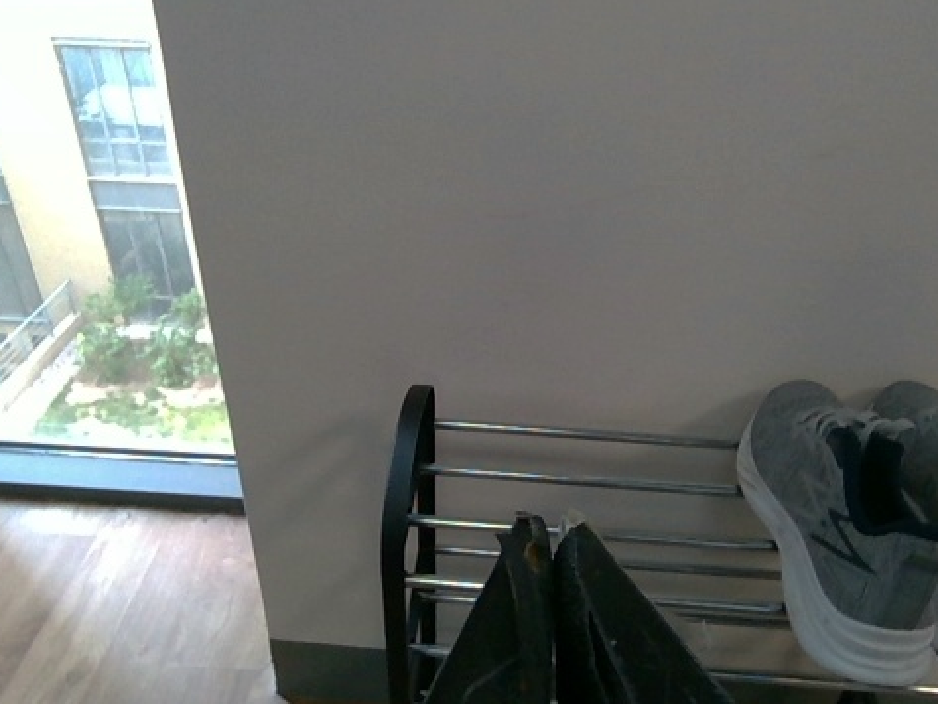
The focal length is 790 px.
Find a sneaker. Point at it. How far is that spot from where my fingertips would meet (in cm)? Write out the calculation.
Where the fingertips would meet: at (542, 536), depth ≈ 10.2 cm
Sneaker: at (866, 561), depth ≈ 43.9 cm
Forward = object depth − fingertip depth = 43.9 − 10.2 = 33.7 cm
Right of the fingertips ≈ 21.1 cm
Down from the fingertips ≈ 8.6 cm
Total distance = √(forward² + right² + down²) = √(33.7² + 21.1² + 8.6²) = 40.7 cm
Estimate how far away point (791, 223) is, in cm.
57.5
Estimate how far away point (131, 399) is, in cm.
127.3
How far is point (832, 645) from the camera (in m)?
0.459
